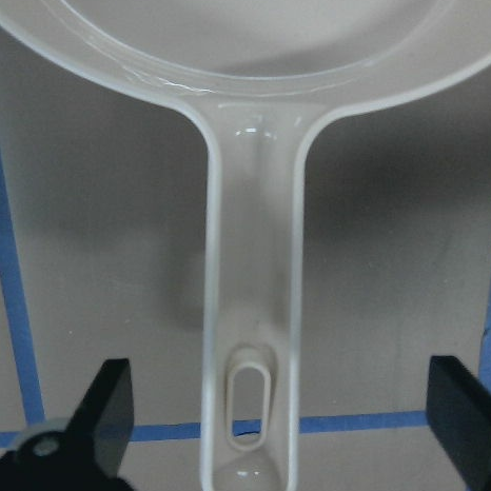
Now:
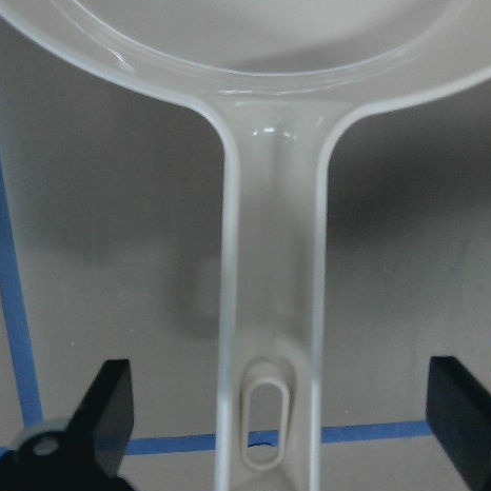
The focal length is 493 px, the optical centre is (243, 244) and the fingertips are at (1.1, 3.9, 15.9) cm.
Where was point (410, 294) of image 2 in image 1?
[394, 288]
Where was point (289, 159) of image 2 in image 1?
[269, 158]
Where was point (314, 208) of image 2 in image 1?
[292, 203]
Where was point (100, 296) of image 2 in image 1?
[96, 287]
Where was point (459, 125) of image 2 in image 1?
[439, 126]
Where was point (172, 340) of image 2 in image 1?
[164, 329]
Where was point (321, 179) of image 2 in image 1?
[299, 176]
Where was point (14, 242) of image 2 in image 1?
[14, 235]
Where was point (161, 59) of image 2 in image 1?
[153, 63]
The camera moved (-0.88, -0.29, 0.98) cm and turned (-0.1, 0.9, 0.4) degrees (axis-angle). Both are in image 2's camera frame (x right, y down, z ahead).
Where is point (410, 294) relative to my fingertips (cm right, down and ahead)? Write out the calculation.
In image 1: (394, 288)
Lens distortion: small
With the camera's turn undone = (394, 288) rotated by (0.1, -0.9, -0.4) degrees = (386, 286)
Parallax in x = 386 - 410 = -24 px
Pixels from centre = 386 - 243 = 143 px
Depth = (focal length · move right - pixels from centre · move ahead) / parallax = (493 · (-0.88) - 143 · 0.98) / (-24) = (-433.84 - 140.14) / (-24) = -573.98 / (-24) = 23.9 cm
Right of the camera = (x - centre x) · depth / focal length = (410 - 243) · 23.9 / 493 = 8.1 cm
Down from the camera = (y - centre y) · depth / focal length = (294 - 244) · 23.9 / 493 = 2.4 cm
From the fingertips = (right, down, depth) - fingertips = (8.1, 2.4, 23.9) - (1.1, 3.9, 15.9) = (7.0, -1.5, 8.0) cm
Is that point where the fingertips would close? no
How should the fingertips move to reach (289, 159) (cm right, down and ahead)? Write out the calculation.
In image 1: (269, 158)
Lens distortion: small
With the camera's turn undone = (269, 158) rotated by (0.1, -0.9, -0.4) degrees = (261, 157)
Parallax in x = 261 - 289 = -28 px
Pixels from centre = 261 - 243 = 18 px
Depth = (focal length · move right - pixels from centre · move ahead) / parallax = (493 · (-0.88) - 18 · 0.98) / (-28) = (-433.84 - 17.64) / (-28) = -451.48 / (-28) = 16.1 cm
Right of the camera = (x - centre x) · depth / focal length = (289 - 243) · 16.1 / 493 = 1.5 cm
Down from the camera = (y - centre y) · depth / focal length = (159 - 244) · 16.1 / 493 = -2.8 cm
From the fingertips = (right, down, depth) - fingertips = (1.5, -2.8, 16.1) - (1.1, 3.9, 15.9) = (0.4, -6.7, 0.2) cm
Is that point where the fingertips would close? no
